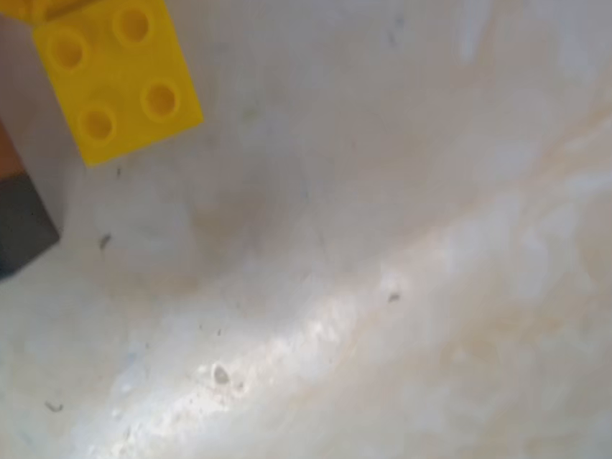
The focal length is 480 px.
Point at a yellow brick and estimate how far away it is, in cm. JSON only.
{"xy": [110, 48], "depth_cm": 10.8}
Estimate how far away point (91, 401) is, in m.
0.144
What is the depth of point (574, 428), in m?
0.155
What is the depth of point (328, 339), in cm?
14.3
